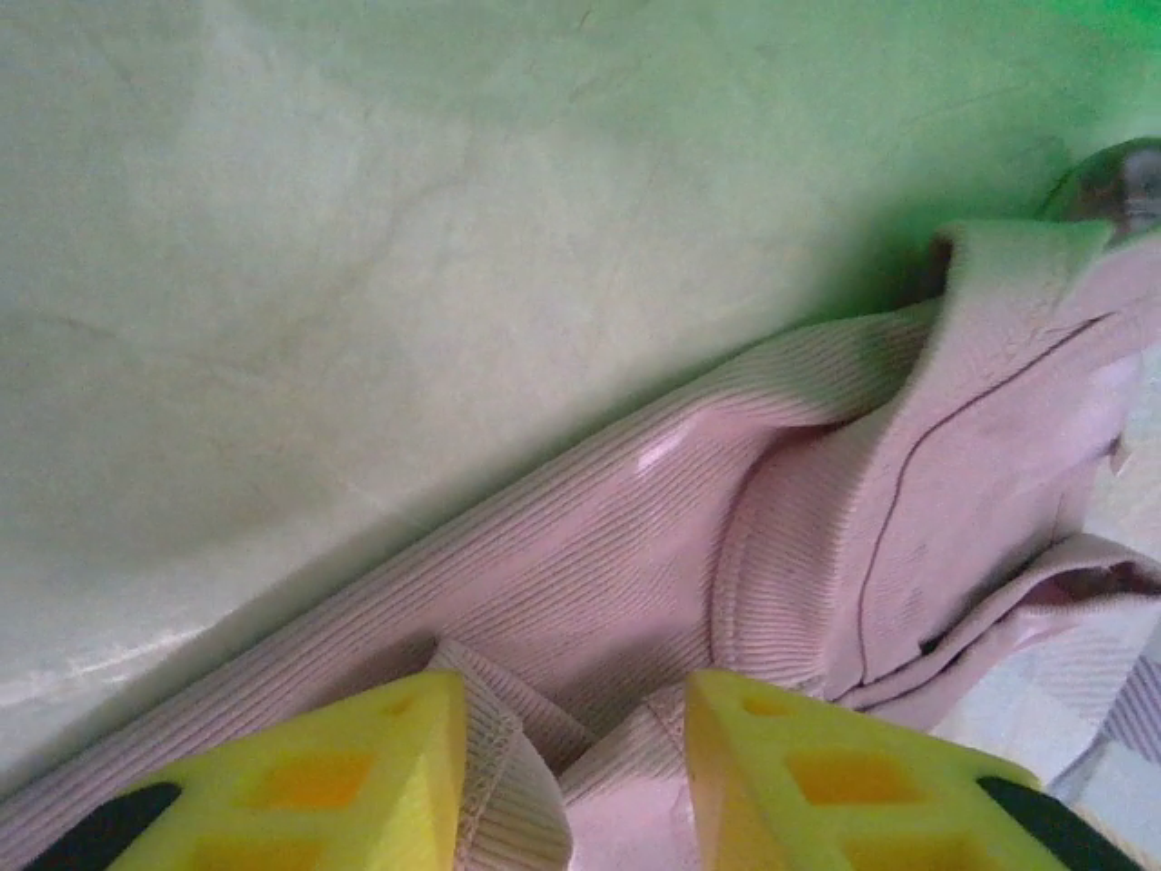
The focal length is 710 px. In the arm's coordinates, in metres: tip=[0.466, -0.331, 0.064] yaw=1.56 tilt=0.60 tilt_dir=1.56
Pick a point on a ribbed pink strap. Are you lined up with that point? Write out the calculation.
Ribbed pink strap: pixel (517, 763)
Going straight down, the gripper lands at: (449, 567)
Error right in the picture ≈ -0.005 m (as if seen from straight overhead; perspective puts the point's pixel right of the landing spot)
Error up in the picture ≈ -0.013 m
Picture right, in the arm's axes = (cos(yaw), sin(yaw)) = (cos(1.56), sin(1.56)) = (0.011, 1.000)
Picture up, in the arm's axes = (-sin(yaw), cos(yaw)) = (-1.000, 0.011)
Move = error right × picture right + error up × picture up = -0.005 × (0.011, 1.000) + (-0.013) × (-1.000, 0.011) = (0.013, -0.005) m
Goal = tip + move = (0.466, -0.331) + (0.013, -0.005) = (0.479, -0.336) m
Distance to move = √(0.013² + (-0.005)²) = 0.014 m
Lined up (within 0.02 m)? 0.014 < 0.02, so yes
